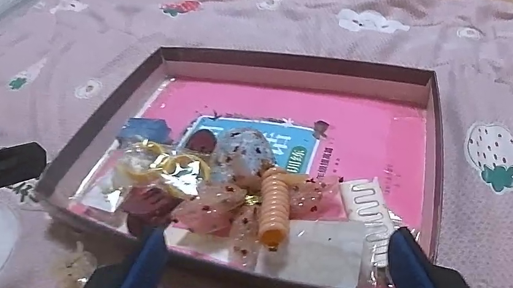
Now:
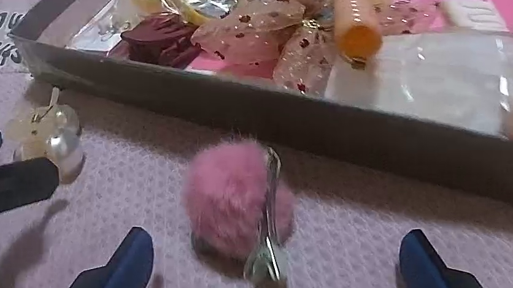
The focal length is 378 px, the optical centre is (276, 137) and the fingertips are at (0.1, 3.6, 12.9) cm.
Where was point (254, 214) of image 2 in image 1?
out of view
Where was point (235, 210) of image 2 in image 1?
out of view
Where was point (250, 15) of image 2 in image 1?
[209, 205]
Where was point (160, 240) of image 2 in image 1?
out of view
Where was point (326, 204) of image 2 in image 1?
out of view
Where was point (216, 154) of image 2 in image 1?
out of view
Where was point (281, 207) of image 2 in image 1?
out of view
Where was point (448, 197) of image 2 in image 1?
out of view
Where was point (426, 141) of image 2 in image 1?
out of view
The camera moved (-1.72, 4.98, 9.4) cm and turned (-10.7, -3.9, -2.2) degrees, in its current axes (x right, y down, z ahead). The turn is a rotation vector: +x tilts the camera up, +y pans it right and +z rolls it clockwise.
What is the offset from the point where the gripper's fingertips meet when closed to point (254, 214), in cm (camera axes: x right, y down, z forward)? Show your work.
Match in image 1: out of view, so can't triangulate
Depth by eye ≈ 11.7 cm
Right of the camera = (x - centre x) * depth / focal length = (254 - 276) * 11.7 / 378 = -0.7 cm
Down from the camera = (y - centre y) * depth / focal length = (214 - 137) * 11.7 / 378 = 2.4 cm
From the fingertips = (right, down, depth) - fingertips = (-0.7, 2.4, 11.7) - (0.1, 3.6, 12.9) = (-0.8, -1.2, -1.2) cm
Between the fingers? maybe
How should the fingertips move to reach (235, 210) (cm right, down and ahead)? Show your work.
Match in image 1: out of view, so can't triangulate
Depth by eye ≈ 11.5 cm
Right of the camera = (x - centre x) * depth / focal length = (235 - 276) * 11.5 / 378 = -1.2 cm
Down from the camera = (y - centre y) * depth / focal length = (210 - 137) * 11.5 / 378 = 2.2 cm
From the fingertips = (right, down, depth) - fingertips = (-1.2, 2.2, 11.5) - (0.1, 3.6, 12.9) = (-1.3, -1.4, -1.4) cm
Between the fingers? maybe
